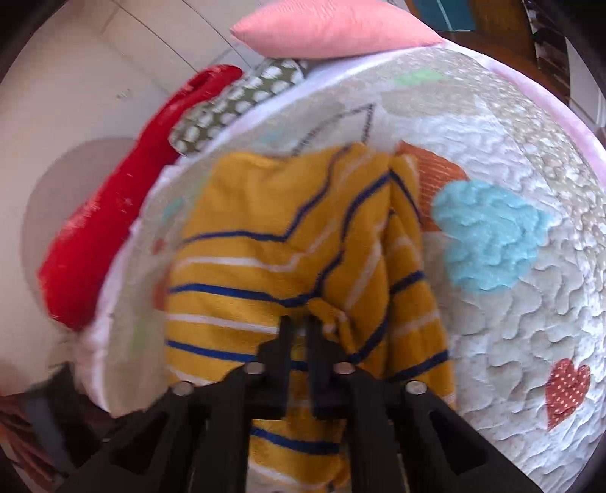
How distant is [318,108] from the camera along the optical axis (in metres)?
0.303

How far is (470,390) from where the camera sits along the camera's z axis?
0.089 m

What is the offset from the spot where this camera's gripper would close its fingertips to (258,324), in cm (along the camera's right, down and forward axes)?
(-2.5, 0.0, 0.3)

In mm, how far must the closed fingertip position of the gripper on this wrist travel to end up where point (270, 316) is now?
18

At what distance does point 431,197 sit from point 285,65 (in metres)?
0.491

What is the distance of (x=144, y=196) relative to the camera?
0.633 m

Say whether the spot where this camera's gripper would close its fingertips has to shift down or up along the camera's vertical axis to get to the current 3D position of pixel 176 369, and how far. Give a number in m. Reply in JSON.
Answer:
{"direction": "down", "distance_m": 0.040}

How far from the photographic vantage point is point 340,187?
13.9cm

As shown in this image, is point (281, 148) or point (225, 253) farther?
point (281, 148)

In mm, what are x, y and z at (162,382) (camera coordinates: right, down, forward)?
(-172, 153, 229)

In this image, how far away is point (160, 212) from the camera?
0.485 metres

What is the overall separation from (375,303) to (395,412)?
2.09 inches

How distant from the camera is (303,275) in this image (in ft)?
0.439

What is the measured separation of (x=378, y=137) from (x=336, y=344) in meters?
0.210

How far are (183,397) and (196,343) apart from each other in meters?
0.084

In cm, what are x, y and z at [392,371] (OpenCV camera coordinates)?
(4.6, 5.4, 9.9)

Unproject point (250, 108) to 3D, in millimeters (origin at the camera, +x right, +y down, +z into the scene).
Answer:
(-118, -380, 481)

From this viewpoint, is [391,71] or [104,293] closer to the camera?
[391,71]

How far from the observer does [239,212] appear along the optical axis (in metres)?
0.171

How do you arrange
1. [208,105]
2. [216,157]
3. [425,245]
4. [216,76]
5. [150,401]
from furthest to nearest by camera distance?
[216,76], [208,105], [216,157], [150,401], [425,245]

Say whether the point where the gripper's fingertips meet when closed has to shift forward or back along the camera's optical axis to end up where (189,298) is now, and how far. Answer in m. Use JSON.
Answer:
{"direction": "forward", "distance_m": 0.021}

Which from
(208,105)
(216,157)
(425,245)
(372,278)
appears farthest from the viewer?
(208,105)

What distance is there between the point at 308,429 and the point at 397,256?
10.0cm

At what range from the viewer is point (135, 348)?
11.93 inches

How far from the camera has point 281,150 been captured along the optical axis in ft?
0.966

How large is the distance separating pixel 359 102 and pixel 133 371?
525mm
